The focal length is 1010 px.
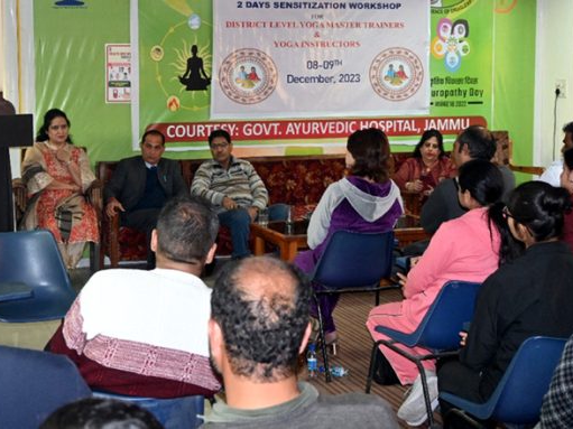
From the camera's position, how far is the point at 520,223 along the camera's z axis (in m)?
3.53

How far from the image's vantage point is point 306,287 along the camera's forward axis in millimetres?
1849

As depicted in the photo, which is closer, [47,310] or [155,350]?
[155,350]

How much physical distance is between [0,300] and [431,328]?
177 cm

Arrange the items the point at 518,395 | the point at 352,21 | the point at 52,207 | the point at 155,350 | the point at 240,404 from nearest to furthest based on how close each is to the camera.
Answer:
the point at 240,404 < the point at 155,350 < the point at 518,395 < the point at 52,207 < the point at 352,21

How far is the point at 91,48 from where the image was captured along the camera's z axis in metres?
7.78

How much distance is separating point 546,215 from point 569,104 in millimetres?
5843

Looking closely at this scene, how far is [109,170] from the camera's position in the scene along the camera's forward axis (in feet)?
25.4

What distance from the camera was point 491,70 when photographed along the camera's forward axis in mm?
8945

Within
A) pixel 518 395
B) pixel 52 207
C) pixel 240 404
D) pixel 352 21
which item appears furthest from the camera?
pixel 352 21

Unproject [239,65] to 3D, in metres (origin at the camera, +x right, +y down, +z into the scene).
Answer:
(-0.38, -1.20, 8.16)

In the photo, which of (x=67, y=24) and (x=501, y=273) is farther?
(x=67, y=24)

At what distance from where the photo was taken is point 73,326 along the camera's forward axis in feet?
8.80

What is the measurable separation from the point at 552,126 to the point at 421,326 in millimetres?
5486

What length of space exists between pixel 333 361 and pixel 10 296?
1950 millimetres

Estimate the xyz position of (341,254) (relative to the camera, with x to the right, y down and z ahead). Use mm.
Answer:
(278, 205, 5154)

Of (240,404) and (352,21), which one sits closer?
(240,404)

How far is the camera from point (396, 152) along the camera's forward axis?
8.68 meters

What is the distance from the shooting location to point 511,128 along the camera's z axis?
9109mm

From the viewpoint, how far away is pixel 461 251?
4185 millimetres

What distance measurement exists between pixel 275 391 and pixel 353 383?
11.0 feet

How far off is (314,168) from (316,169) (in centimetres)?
2

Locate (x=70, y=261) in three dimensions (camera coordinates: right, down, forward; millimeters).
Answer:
(-1546, 337, 7195)
